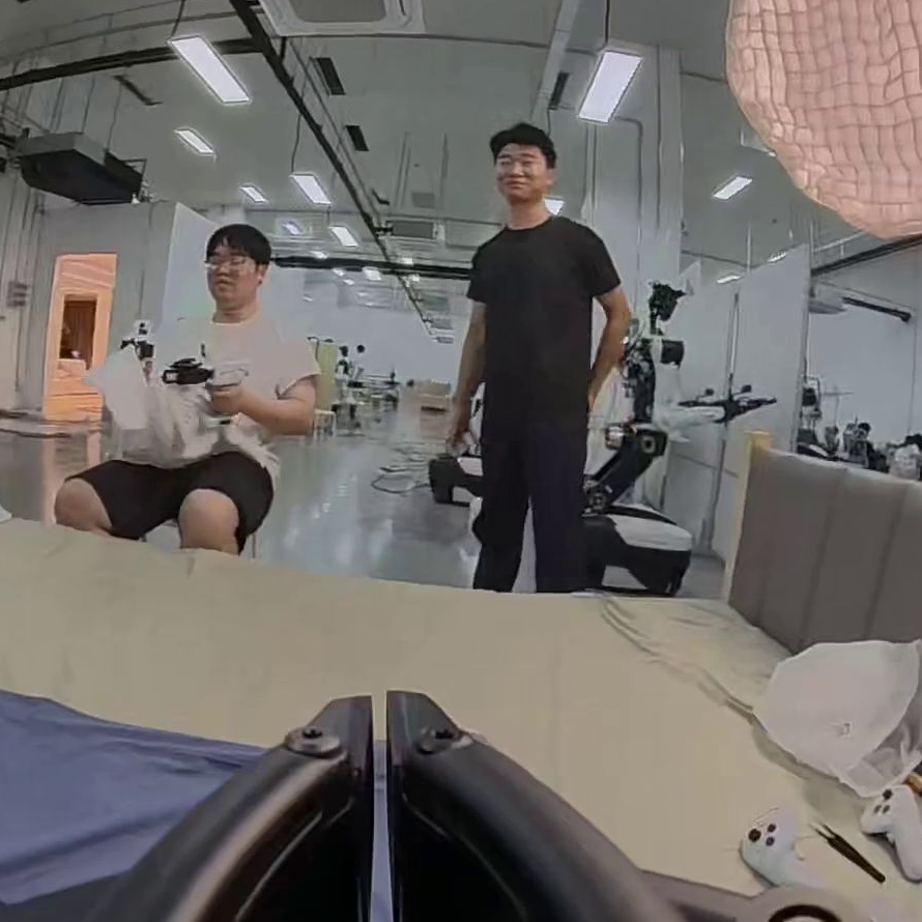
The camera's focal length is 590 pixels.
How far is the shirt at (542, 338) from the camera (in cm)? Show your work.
Physical size ≈ 65.9 cm
Endpoints: (542, 420), (544, 221)
Size in the image = √((544 - 542)² + (420 - 221)²) = 199 px
Distance from the camera = focal length · physical size / size in the image = 590 · 65.9 / 199 = 195.4 cm
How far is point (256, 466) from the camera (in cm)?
163.5
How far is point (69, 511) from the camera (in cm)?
134.5
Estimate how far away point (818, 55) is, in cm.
90.5
